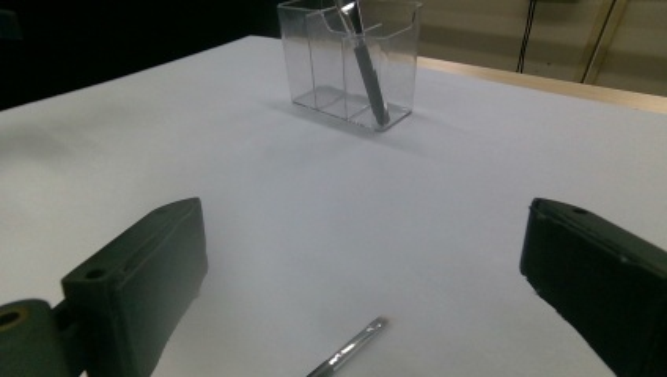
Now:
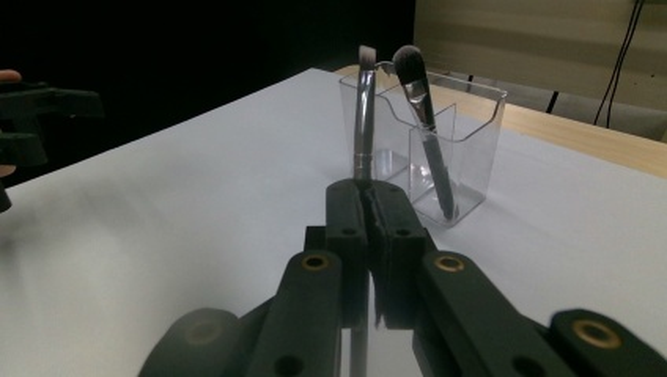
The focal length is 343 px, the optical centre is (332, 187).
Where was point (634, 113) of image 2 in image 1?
hidden
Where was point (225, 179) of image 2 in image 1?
[166, 116]
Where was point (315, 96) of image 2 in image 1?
[254, 54]
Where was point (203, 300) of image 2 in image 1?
[149, 201]
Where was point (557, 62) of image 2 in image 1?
[475, 53]
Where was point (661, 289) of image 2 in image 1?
[546, 156]
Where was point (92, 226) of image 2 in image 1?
[16, 159]
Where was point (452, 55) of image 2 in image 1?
hidden
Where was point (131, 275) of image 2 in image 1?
[67, 191]
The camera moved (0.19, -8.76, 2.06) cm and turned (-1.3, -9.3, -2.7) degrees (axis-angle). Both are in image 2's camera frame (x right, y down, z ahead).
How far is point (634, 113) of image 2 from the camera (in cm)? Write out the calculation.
Match in image 1: hidden, so can't triangulate
Depth ≈ 148.6 cm
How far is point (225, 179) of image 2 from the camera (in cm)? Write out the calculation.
Match in image 1: (166, 116)
Lens distortion: small
Corrected for the turn = (166, 116) rotated by (1.3, 9.3, 2.7) degrees = (233, 106)
Parallax in y = 106 - 179 = -73 px
Pixels from centre = 106 - 187 = -81 px
Depth = (focal length · move down - pixels from centre · move ahead) / parallax = (343 · (-8.76) - (-81) · 2.06) / (-73) = (-3004.68 - (-166.86)) / (-73) = -2837.82 / (-73) = 38.9 cm
